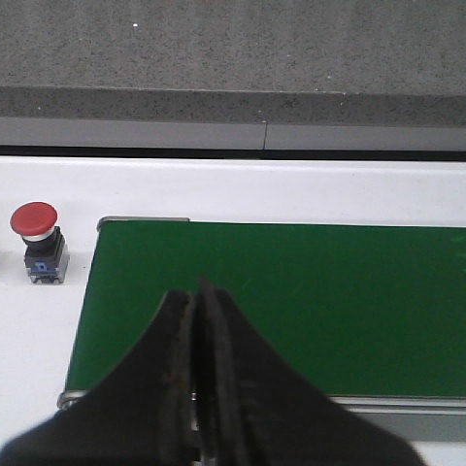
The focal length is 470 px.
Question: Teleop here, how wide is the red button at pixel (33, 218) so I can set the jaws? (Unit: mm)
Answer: About 38 mm.

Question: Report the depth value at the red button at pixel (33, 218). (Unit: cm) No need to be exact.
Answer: Approximately 41 cm.

